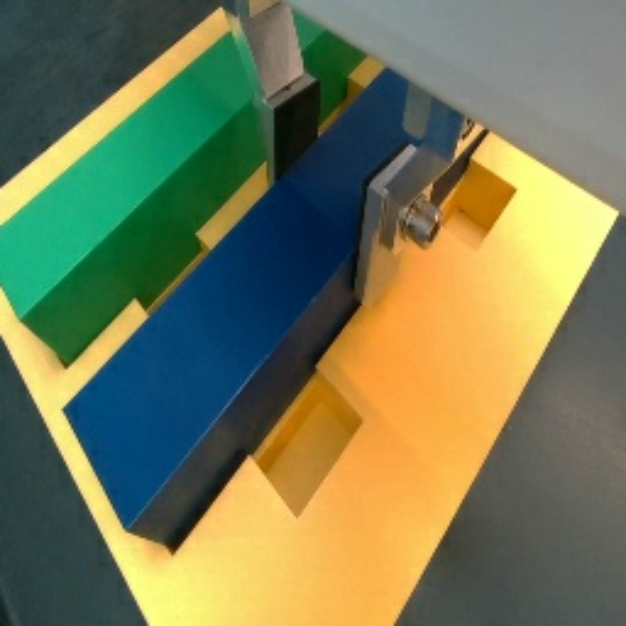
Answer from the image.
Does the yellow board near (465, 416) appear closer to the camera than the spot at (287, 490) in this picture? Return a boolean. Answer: true
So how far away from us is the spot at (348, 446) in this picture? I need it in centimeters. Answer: 12.8cm
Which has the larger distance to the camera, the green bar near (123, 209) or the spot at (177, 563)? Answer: the green bar near (123, 209)
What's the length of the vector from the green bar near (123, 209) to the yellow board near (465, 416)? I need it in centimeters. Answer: 13.4cm
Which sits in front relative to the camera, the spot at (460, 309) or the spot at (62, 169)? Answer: the spot at (460, 309)
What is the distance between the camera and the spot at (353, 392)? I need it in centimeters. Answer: 13.5cm
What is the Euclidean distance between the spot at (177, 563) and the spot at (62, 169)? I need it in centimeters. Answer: 16.1cm
